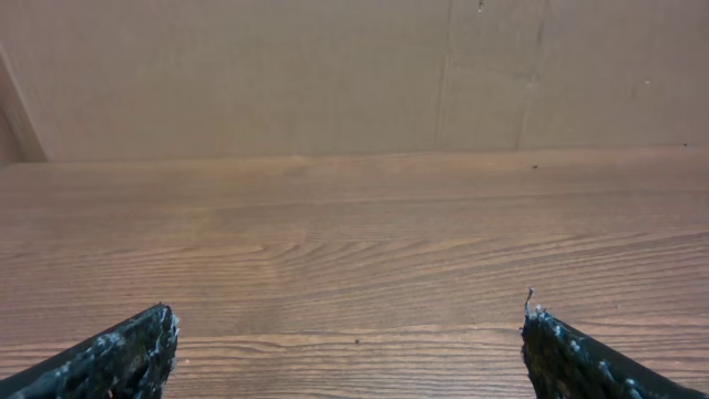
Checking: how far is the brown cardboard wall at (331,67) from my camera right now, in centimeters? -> About 55.6 centimeters
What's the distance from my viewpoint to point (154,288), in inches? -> About 13.6 inches
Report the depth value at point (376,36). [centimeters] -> About 53.7 centimeters
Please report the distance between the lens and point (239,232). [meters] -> About 0.425 meters
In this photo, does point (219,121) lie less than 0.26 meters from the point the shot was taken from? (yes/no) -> No
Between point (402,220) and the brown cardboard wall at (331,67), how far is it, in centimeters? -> About 27.4 centimeters
